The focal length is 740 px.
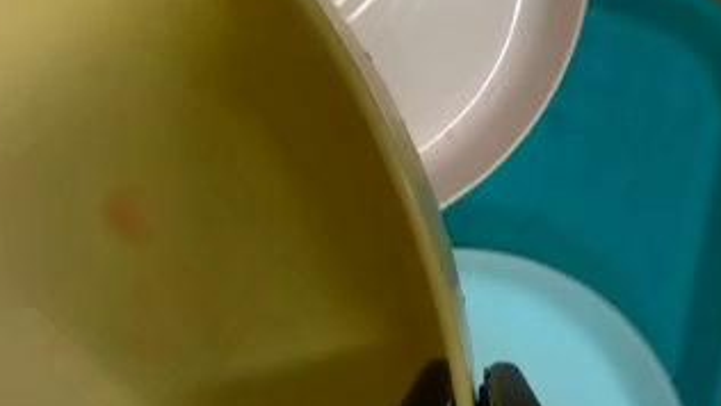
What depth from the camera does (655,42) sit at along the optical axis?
10.21 inches

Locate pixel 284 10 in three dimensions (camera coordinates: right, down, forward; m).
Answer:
(-0.011, -0.027, 0.105)

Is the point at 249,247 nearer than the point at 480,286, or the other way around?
the point at 249,247

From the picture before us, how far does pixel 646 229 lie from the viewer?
0.859ft

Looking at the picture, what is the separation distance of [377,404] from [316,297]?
0.059ft

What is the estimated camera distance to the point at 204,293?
0.399 ft

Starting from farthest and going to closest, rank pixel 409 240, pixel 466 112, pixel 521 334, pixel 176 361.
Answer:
pixel 521 334
pixel 466 112
pixel 176 361
pixel 409 240

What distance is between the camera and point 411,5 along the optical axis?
0.229 meters

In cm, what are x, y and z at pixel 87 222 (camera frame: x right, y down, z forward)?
(-4.4, 0.3, 12.9)

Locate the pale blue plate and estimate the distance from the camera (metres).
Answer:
[578, 386], 0.258 metres

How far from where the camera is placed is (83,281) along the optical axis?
13.1cm

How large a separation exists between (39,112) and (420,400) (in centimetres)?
8.2

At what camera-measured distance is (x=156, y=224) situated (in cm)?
12.3

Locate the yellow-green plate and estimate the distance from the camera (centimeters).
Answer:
[44, 181], 13.0 centimeters

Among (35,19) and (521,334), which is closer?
(35,19)

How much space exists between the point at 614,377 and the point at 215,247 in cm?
18.6

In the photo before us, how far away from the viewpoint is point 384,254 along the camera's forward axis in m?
0.106

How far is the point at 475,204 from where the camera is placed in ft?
0.823
